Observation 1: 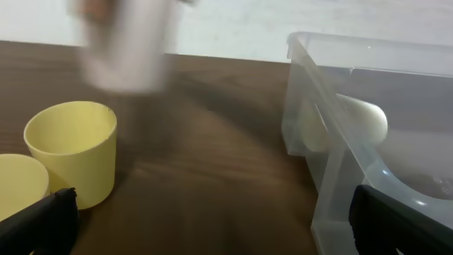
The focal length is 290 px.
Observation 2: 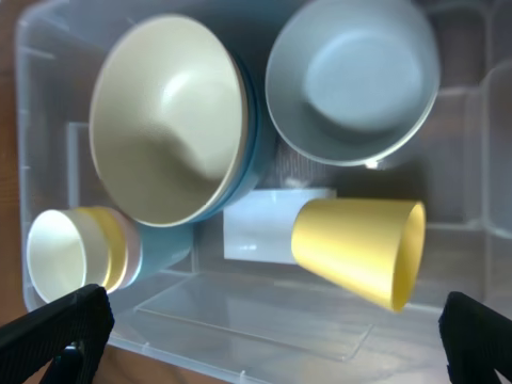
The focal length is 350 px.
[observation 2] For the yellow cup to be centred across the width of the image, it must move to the left.
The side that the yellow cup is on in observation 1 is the left.
